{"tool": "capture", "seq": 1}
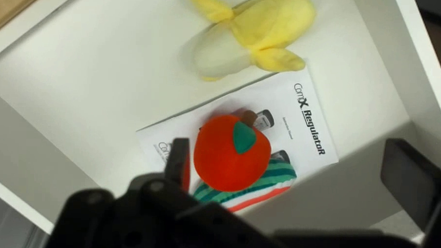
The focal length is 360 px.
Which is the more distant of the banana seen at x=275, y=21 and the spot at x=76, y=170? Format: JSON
{"answer": "spot at x=76, y=170"}
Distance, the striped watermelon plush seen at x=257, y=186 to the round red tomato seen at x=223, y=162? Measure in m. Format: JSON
{"answer_m": 0.07}
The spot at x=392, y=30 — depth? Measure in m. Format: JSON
{"answer_m": 0.33}
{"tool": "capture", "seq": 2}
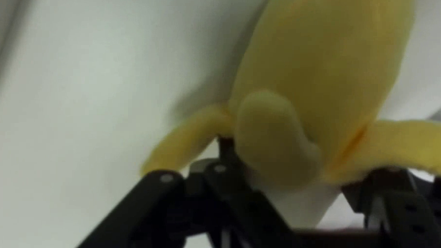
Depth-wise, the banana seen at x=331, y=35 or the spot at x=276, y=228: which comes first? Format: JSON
{"answer": "spot at x=276, y=228"}
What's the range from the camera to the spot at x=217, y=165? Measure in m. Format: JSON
{"answer_m": 0.13}
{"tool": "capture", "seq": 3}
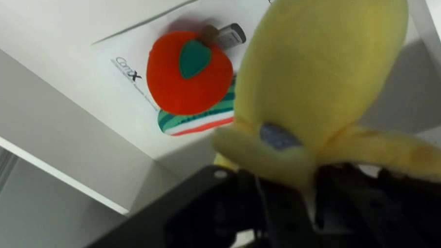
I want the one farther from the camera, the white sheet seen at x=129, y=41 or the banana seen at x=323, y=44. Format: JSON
{"answer": "white sheet"}
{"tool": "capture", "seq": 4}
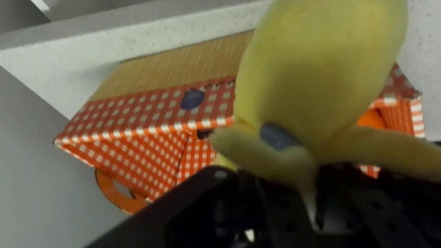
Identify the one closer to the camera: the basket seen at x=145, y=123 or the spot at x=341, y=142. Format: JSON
{"answer": "spot at x=341, y=142"}
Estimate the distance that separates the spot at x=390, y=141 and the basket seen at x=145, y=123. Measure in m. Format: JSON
{"answer_m": 0.17}
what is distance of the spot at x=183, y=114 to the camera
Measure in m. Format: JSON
{"answer_m": 0.24}
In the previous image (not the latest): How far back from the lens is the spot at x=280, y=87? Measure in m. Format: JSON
{"answer_m": 0.15}
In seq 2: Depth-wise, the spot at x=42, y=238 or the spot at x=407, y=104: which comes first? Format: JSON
{"answer": "spot at x=407, y=104"}
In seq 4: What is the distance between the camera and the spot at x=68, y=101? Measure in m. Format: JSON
{"answer_m": 0.42}
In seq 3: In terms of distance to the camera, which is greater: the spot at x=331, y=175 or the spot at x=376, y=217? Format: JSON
{"answer": "spot at x=331, y=175"}
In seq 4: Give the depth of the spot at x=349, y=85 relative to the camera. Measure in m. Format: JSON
{"answer_m": 0.13}
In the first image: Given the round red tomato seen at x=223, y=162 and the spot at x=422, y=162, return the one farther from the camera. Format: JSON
{"answer": "round red tomato seen at x=223, y=162"}
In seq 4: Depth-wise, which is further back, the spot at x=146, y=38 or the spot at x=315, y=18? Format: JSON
{"answer": "spot at x=146, y=38"}
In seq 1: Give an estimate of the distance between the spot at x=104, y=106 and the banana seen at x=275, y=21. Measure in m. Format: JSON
{"answer_m": 0.21}
